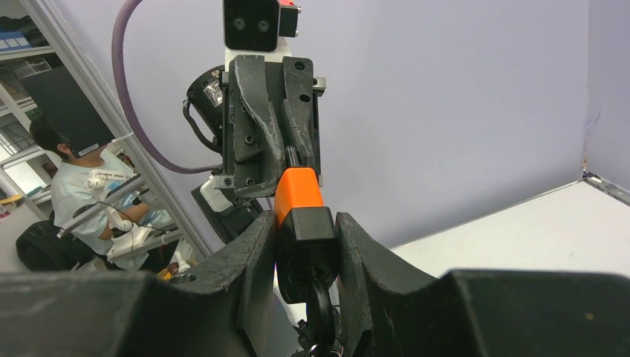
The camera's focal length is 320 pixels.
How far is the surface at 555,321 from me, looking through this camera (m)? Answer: ~0.031 meters.
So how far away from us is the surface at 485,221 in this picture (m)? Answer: ~0.844 meters.
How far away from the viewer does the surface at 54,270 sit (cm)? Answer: ~208.4 centimeters.
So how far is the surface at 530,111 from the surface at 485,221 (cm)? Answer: ~29.4 centimeters.
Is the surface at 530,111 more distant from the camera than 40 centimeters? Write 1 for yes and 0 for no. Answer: 1
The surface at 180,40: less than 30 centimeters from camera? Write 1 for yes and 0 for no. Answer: 0
